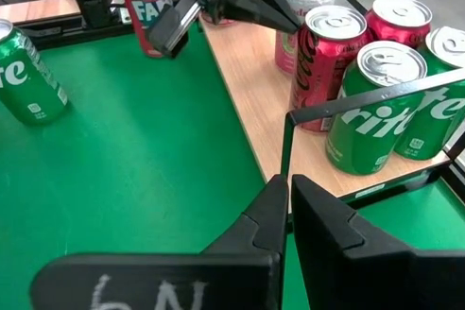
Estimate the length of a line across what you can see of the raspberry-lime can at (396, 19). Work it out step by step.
True size ≈ 5.7 cm
Edges: (367, 13), (430, 27)
Size in the image = √((430 − 367)² + (27 − 13)²) = 65 px
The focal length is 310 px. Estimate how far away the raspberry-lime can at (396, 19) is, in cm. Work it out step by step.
Depth = focal length × true size ÷ size in the image = 310 × 5.7 ÷ 65 = 27.2 cm
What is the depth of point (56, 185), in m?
0.348
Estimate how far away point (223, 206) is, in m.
0.336
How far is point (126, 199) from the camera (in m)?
0.338
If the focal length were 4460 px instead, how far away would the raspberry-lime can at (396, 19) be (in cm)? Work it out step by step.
Depth = focal length × true size ÷ size in the image = 4460 × 5.7 ÷ 65 = 391.1 cm
